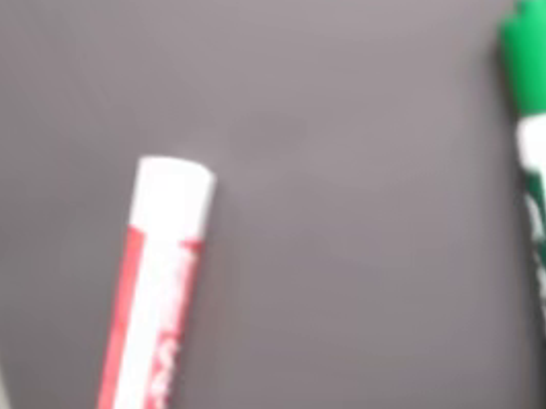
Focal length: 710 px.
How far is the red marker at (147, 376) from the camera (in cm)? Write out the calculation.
Actual size ~ 1.9 cm
Edge pixels: (103, 368), (173, 381)
Size in the image = sqrt((173 - 103)**2 + (381 - 368)**2) = 71 px
Distance = focal length * actual size / size in the image = 710 * 1.9 / 71 = 19.0 cm
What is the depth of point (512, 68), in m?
0.170
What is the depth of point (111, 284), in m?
0.220
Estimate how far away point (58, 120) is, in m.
0.233
